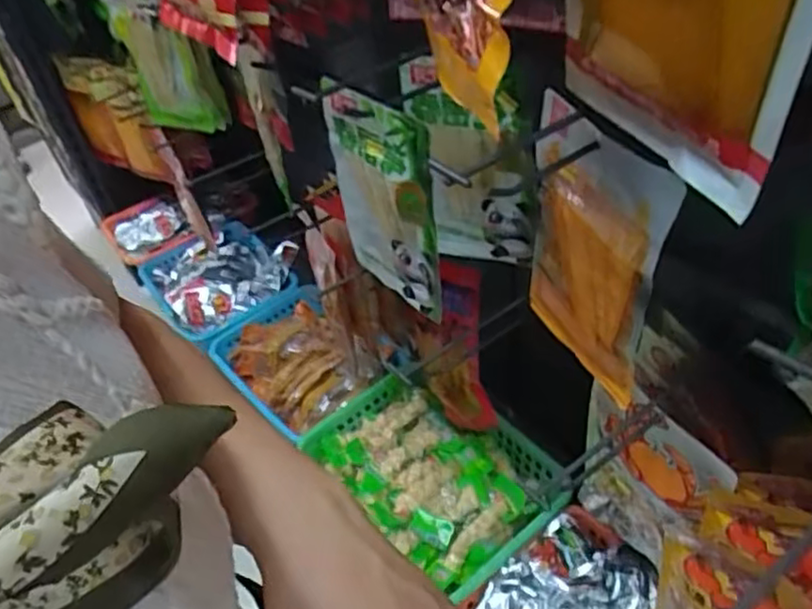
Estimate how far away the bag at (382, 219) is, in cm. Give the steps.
Endpoints: (370, 97), (411, 306)
Real span ~ 20.8 cm
Span in pixels = sqrt((411 - 370)**2 + (306 - 97)**2) = 213 px
Focal length ~ 680 px
Depth = focal length * real span / span in pixels = 680 * 20.8 / 213 = 66.4 cm
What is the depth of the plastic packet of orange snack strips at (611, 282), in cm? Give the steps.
Endpoints: (672, 172), (613, 400)
Real span ~ 20.5 cm
Span in pixels = sqrt((672 - 613)**2 + (400 - 172)**2) = 236 px
Depth = focal length * real span / span in pixels = 680 * 20.5 / 236 = 59.1 cm
